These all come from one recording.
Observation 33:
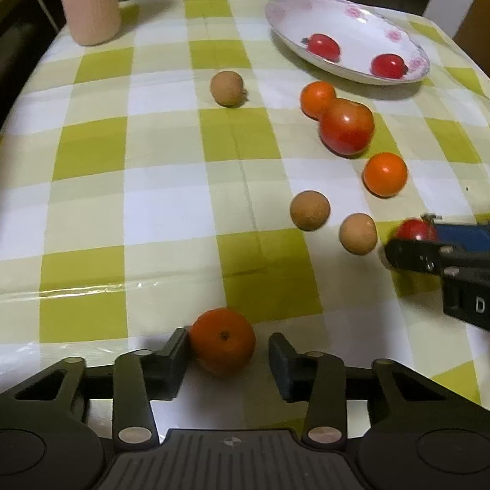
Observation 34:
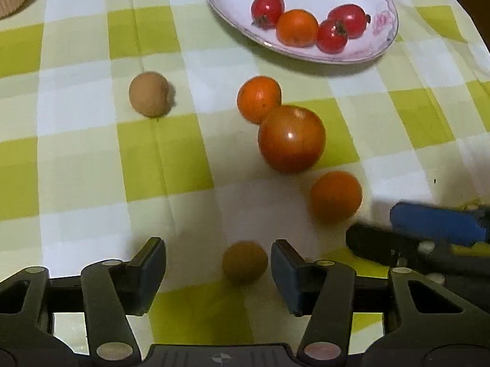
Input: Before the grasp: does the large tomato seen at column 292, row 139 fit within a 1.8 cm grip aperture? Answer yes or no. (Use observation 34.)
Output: No
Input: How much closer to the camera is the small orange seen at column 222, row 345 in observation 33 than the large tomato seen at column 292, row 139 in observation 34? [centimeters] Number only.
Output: 6.6
